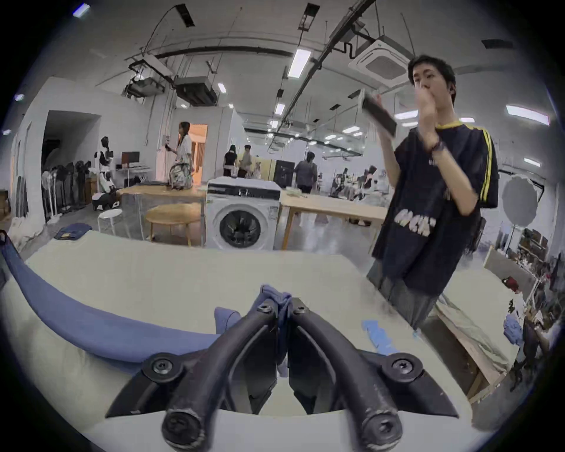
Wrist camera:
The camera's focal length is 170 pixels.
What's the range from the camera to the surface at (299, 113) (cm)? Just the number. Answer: 722
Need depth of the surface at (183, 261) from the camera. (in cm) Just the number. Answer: 67
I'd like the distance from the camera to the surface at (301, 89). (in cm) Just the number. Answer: 394
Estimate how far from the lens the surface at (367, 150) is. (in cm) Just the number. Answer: 560
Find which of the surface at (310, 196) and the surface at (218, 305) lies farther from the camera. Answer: surface at (310, 196)
